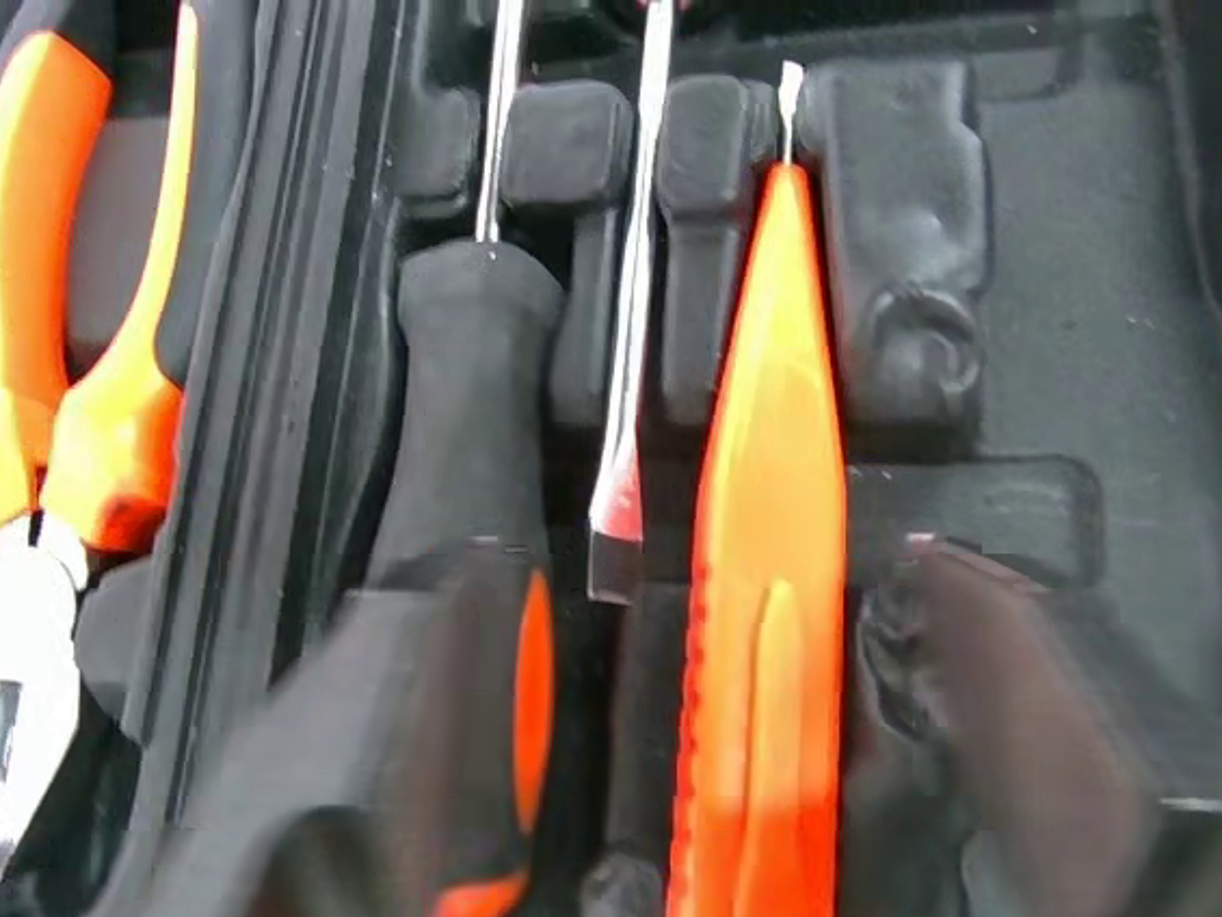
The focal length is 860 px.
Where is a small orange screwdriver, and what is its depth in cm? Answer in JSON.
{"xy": [753, 870], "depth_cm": 9.3}
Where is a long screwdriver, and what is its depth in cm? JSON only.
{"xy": [479, 303], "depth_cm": 11.6}
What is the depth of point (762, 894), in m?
0.093
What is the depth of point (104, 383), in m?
0.127
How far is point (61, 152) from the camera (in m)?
0.146
